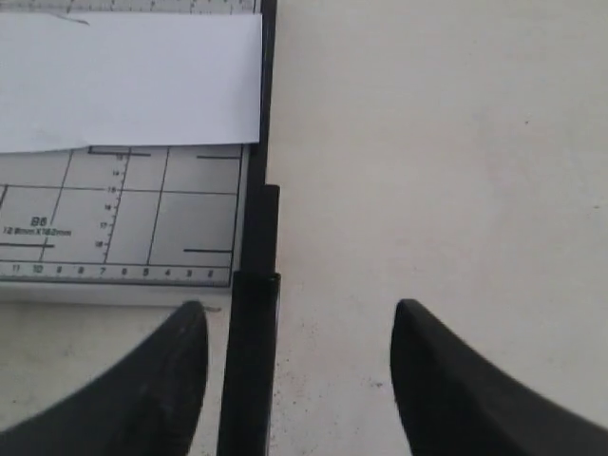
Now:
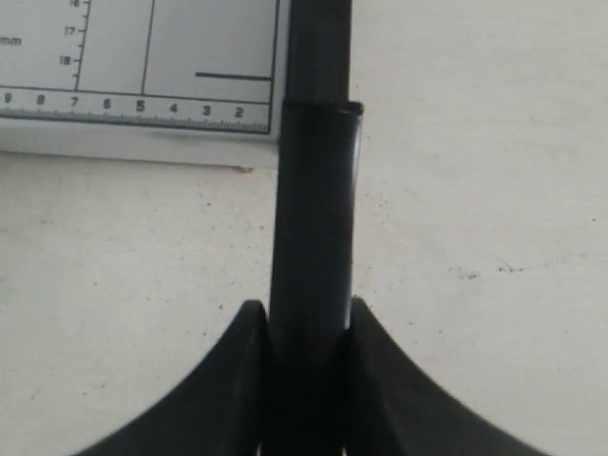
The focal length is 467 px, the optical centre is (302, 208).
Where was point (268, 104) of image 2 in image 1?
[229, 267]
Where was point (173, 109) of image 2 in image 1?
[167, 273]
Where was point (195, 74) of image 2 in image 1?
[183, 250]
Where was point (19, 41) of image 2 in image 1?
[69, 233]
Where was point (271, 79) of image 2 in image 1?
[231, 251]
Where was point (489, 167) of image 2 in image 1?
[387, 303]
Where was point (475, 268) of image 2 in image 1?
[381, 378]
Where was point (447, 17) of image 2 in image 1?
[355, 201]
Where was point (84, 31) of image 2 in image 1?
[112, 225]
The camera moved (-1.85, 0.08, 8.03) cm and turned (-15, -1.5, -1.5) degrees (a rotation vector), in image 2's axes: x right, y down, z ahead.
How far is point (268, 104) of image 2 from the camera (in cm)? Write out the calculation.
In image 1: (229, 267)
Lens distortion: small
Without the rotation = (229, 267) rotated by (15, 1.5, 1.5) degrees = (242, 142)
Disparity in y = 142 - 104 = 38 px
Pixels from centre = 142 - 208 = -66 px
Depth = (focal length × move down - pixels from centre × move ahead) / disparity = (467 × 0.08 - (-66) × 8.03) / 38 = (37.36 - (-529.98)) / 38 = 567.34 / 38 = 14.9 cm
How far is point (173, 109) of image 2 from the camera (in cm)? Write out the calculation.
In image 1: (167, 273)
Lens distortion: small
Without the rotation = (167, 273) rotated by (15, 1.5, 1.5) degrees = (180, 147)
Disparity in y = 147 - 109 = 38 px
Pixels from centre = 147 - 208 = -61 px
Depth = (focal length × move down - pixels from centre × move ahead) / disparity = (467 × 0.08 - (-61) × 8.03) / 38 = (37.36 - (-489.83)) / 38 = 527.19 / 38 = 13.9 cm
